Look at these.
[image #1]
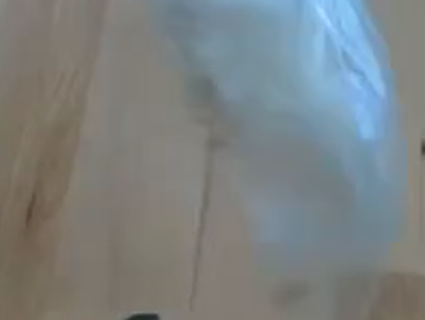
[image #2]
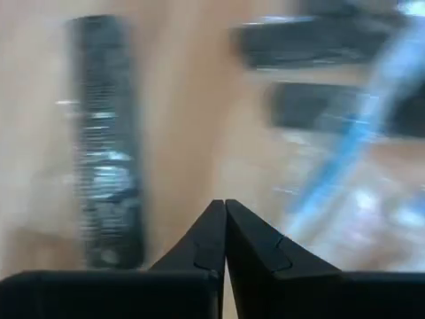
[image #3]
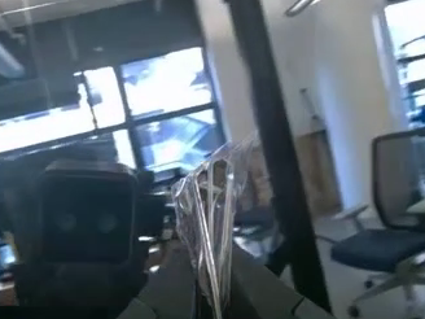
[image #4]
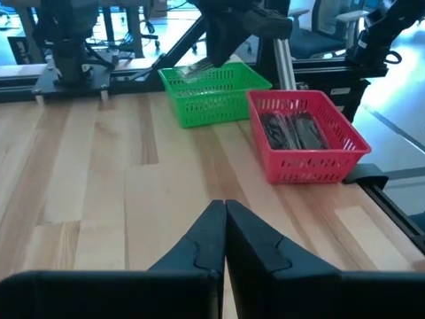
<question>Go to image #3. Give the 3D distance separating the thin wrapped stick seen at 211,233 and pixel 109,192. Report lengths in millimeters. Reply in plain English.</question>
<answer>Around 108 mm, point to point.</answer>
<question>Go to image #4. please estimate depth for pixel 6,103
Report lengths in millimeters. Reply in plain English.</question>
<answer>Its depth is about 481 mm.</answer>
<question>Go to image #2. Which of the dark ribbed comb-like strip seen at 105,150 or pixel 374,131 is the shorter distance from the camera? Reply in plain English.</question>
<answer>Closer: the dark ribbed comb-like strip seen at 105,150</answer>
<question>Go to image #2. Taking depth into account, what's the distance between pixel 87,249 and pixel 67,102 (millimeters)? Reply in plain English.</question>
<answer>That's roughly 71 mm.</answer>
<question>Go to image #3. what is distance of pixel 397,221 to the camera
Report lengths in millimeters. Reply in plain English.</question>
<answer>About 2884 mm from the camera.</answer>
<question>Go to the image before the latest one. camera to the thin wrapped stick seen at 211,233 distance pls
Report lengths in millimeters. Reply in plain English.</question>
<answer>I'd estimate 97 mm.</answer>
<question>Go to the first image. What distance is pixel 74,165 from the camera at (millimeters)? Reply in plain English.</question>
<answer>Depth: 235 mm.</answer>
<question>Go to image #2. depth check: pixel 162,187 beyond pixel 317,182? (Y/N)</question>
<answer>N.</answer>
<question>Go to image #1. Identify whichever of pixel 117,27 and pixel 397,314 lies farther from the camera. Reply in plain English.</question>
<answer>Probably pixel 117,27.</answer>
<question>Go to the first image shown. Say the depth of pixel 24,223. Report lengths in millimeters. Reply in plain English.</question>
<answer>223 mm or so.</answer>
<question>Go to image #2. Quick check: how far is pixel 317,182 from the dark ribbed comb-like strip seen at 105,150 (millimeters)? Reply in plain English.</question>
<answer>Somewhere around 119 mm.</answer>
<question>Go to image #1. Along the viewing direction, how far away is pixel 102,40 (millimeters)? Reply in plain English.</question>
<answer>263 mm or so.</answer>
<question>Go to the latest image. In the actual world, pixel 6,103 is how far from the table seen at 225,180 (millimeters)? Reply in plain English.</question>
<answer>Around 415 mm.</answer>
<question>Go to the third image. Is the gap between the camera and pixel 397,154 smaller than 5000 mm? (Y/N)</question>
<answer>Y.</answer>
